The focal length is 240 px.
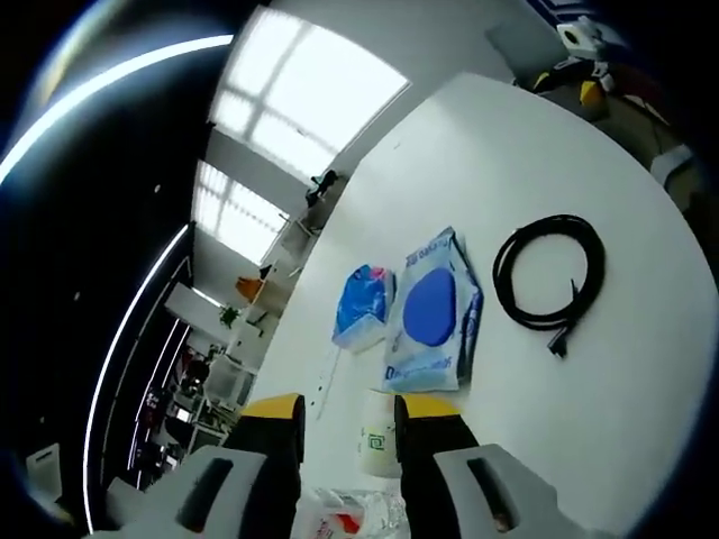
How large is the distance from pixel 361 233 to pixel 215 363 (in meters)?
2.446

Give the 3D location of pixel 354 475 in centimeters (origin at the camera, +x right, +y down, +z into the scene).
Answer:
(0.0, 25.0, 23.7)

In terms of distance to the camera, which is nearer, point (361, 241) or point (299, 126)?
point (361, 241)

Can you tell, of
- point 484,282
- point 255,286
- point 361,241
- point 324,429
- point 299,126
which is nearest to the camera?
point 484,282

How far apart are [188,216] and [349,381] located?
16.538 ft

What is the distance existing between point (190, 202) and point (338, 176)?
3.147m

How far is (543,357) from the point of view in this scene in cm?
15.1

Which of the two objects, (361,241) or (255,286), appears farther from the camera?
(255,286)

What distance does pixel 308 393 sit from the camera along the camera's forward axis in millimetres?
459

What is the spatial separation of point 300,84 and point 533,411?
275.8 cm

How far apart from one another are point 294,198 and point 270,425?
323.4cm

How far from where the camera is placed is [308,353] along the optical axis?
575mm

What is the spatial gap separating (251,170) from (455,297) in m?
3.288

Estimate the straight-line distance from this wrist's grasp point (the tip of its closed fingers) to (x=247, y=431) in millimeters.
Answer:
67

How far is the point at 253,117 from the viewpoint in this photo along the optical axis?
2.114 meters

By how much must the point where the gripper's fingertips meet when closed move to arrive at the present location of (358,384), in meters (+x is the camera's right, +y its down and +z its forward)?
(0.010, 0.105, 0.223)

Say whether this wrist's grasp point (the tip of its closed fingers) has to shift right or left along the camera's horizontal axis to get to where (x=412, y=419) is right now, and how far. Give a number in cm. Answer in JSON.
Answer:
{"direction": "right", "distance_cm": 2.6}

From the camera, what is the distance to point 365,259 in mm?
590

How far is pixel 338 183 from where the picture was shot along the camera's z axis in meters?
2.414

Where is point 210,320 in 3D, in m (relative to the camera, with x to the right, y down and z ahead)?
(-3.033, 0.764, 4.323)

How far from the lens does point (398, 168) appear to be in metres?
0.810

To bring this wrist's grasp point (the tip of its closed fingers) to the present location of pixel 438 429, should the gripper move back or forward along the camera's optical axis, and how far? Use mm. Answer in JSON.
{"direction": "back", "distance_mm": 50}

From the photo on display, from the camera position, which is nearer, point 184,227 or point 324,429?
point 324,429

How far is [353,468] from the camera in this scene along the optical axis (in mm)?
247

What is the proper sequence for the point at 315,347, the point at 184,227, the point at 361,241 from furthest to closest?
the point at 184,227, the point at 361,241, the point at 315,347

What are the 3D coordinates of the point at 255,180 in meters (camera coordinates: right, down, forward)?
(-1.367, -1.442, 2.862)

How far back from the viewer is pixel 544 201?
21.7 centimetres
